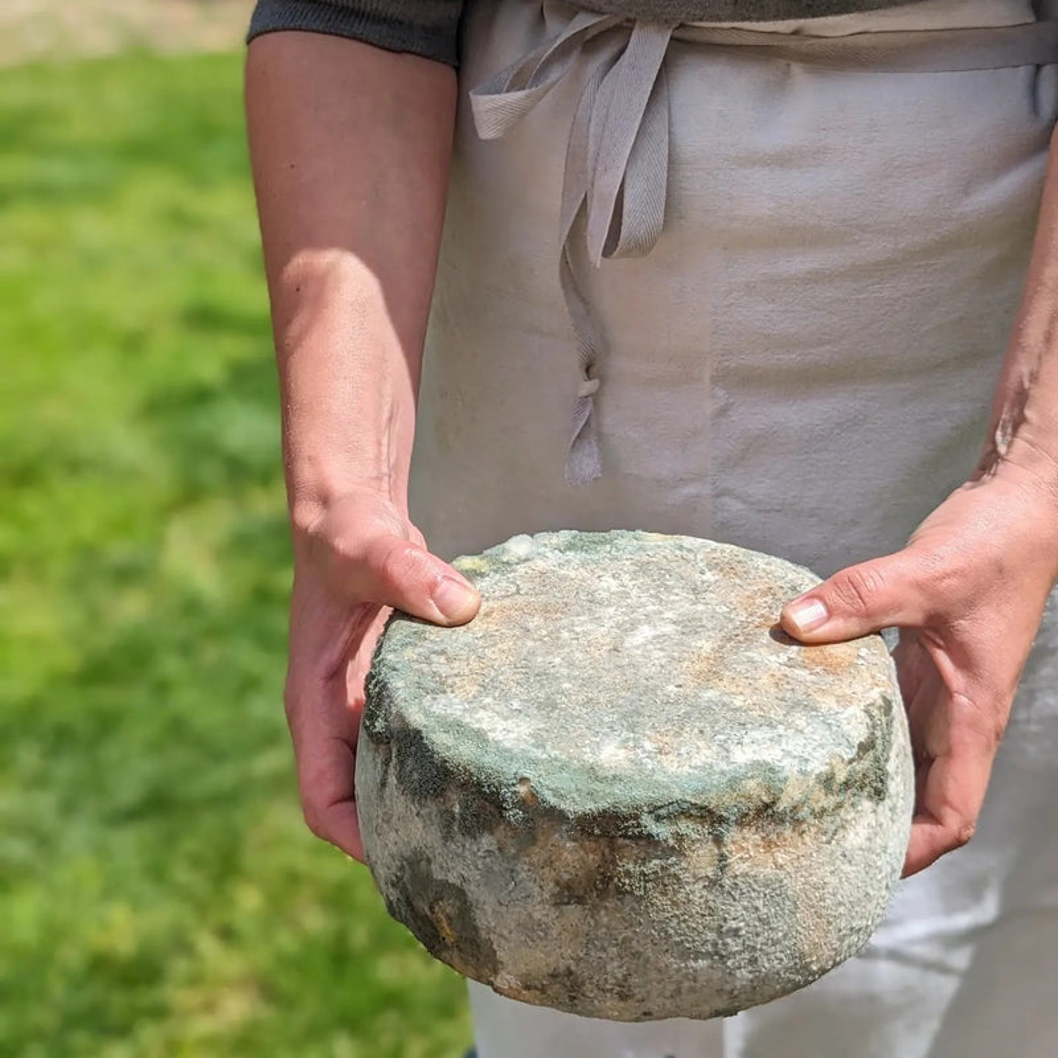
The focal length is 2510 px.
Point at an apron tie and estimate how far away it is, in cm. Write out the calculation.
Location: (594, 171)
Endpoints: (590, 480), (598, 16)
Span in pixels = √((598 - 590)² + (480 - 16)²) = 464 px
Real span ≈ 20.0 cm
Distance from the camera = focal length × real span / span in pixels = 2510 × 20.0 / 464 = 108.2 cm
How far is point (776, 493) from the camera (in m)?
1.15
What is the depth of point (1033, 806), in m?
1.20
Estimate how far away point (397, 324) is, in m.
1.12
